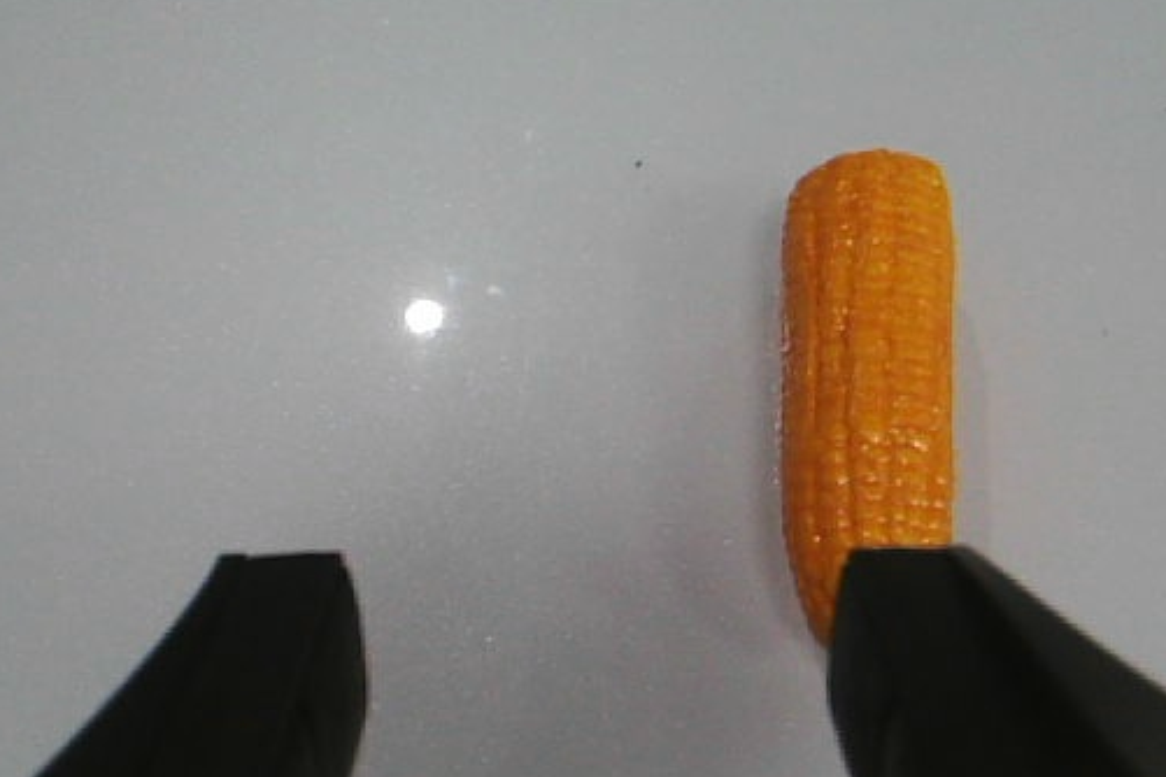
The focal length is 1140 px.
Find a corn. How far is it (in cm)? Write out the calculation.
Pixel: (866, 240)
Opposite edges: (783, 397), (950, 397)
Span in pixels = 950 - 783 = 167 px
Real span: about 3.9 cm
Distance = focal length * real span / span in pixels = 1140 * 3.9 / 167 = 26.6 cm
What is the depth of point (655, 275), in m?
0.340
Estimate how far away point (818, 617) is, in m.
0.264
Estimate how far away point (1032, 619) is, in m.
0.095
